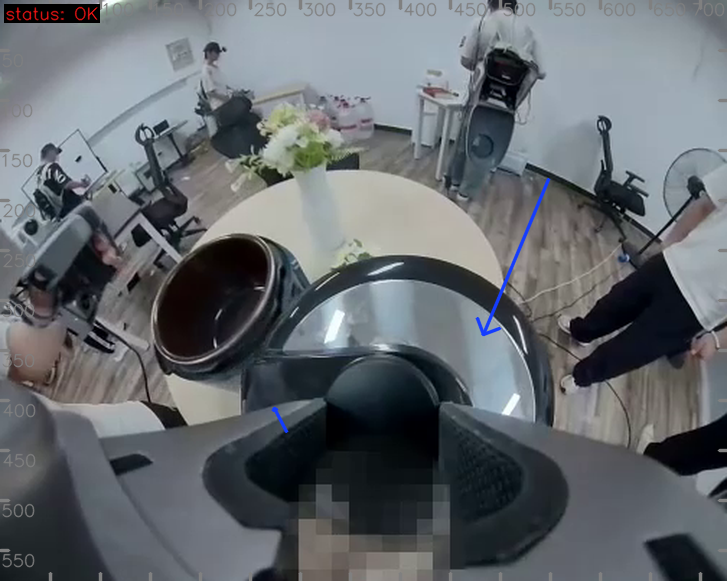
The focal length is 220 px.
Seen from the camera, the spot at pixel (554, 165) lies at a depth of 6.2 feet.
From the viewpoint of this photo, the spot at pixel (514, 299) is 4.2 feet away.
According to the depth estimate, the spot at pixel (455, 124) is 7.5 feet from the camera.
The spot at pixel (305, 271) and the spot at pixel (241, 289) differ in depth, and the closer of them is the spot at pixel (241, 289).
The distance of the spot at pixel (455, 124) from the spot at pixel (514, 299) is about 8.1 feet.
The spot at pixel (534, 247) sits 4.9 feet from the camera.
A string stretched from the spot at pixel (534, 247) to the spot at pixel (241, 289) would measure 6.6 feet.
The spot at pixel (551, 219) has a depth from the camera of 5.5 feet.
